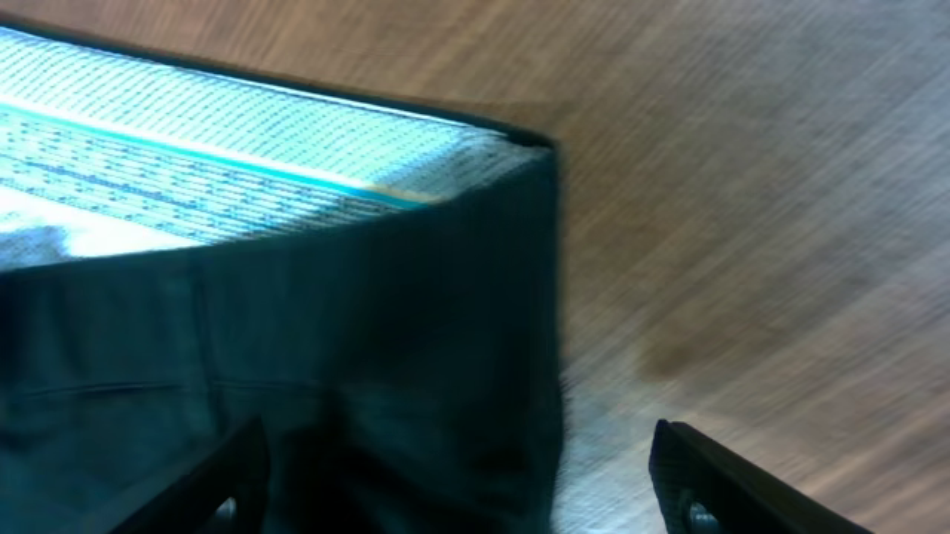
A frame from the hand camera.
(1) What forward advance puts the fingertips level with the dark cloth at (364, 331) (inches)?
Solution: 1 in
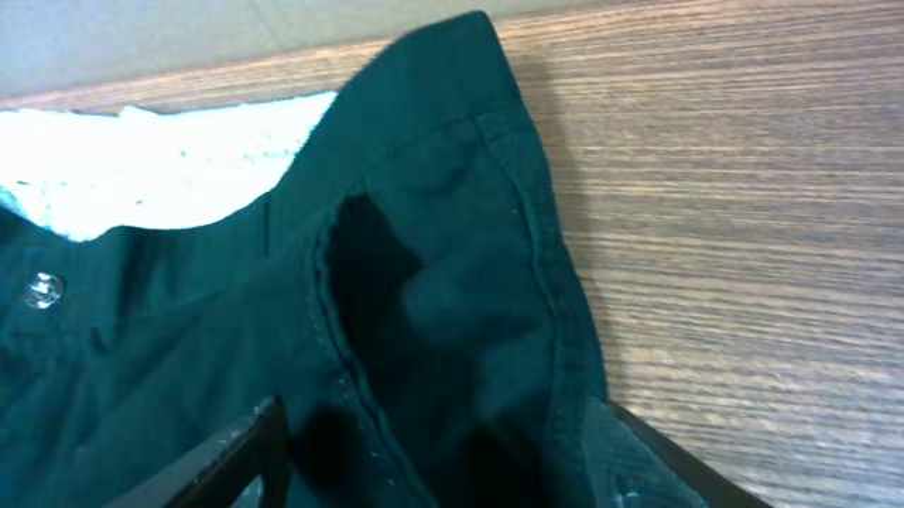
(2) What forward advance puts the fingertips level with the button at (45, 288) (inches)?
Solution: 4 in
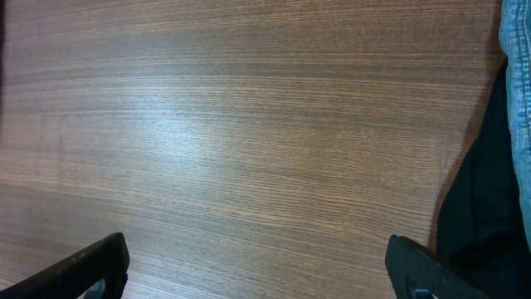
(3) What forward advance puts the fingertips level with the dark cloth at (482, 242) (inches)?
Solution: 3 in
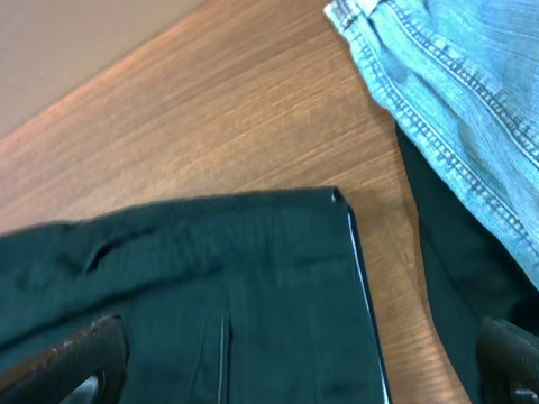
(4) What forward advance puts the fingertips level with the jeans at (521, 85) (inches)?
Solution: 5 in
